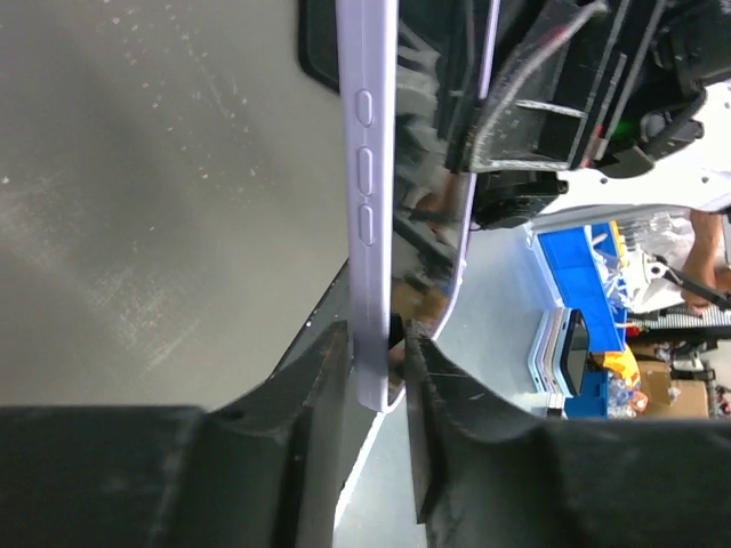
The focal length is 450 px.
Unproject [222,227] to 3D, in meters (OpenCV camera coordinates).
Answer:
(-0.103, -0.033, 0.309)

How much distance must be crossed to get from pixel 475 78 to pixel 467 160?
2.6 centimetres

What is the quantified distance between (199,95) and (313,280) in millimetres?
161

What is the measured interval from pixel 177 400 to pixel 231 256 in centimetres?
10.1

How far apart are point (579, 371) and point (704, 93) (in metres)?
0.586

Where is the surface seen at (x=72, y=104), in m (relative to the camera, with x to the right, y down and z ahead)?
(-0.164, -0.093, 0.242)

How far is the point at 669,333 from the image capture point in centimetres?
560.0

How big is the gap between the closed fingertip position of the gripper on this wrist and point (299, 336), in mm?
215

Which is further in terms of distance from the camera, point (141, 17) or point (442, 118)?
point (141, 17)

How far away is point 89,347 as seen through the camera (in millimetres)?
235

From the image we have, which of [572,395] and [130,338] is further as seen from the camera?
[572,395]

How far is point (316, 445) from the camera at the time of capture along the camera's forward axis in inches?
3.40

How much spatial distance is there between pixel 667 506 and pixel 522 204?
1.359 ft

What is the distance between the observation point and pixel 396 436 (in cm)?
43.3

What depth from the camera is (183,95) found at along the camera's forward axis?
0.296 metres

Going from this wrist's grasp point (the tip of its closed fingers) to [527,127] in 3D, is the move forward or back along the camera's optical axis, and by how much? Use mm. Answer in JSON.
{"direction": "forward", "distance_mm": 30}

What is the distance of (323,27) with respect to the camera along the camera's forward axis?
414 millimetres

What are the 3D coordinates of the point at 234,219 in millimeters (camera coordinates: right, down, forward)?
(-97, -39, 318)

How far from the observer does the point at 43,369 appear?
217 millimetres

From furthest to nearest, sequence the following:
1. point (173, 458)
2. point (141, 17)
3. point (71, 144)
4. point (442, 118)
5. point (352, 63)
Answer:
point (141, 17) > point (71, 144) > point (442, 118) > point (352, 63) > point (173, 458)

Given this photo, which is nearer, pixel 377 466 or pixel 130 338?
pixel 130 338

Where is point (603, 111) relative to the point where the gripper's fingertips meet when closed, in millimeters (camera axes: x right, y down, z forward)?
(98, -89, 39)

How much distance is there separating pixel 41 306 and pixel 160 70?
0.165 m

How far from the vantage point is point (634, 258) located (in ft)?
4.273

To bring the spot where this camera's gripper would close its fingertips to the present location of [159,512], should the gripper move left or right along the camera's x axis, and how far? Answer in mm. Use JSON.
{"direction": "left", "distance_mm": 17}

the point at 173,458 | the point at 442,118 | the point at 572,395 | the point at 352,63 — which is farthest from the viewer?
the point at 572,395

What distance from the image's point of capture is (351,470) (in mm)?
374
